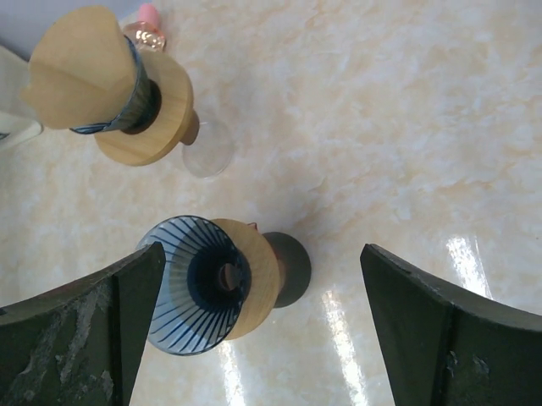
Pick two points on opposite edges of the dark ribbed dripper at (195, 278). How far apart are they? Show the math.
Physical size ≈ 9.1 cm
Opposite edges: (189, 216), (204, 351)
Size in the image = √((204 - 189)² + (351 - 216)²) = 136 px
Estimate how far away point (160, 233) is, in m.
0.244
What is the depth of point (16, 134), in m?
0.594
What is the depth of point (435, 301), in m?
0.086
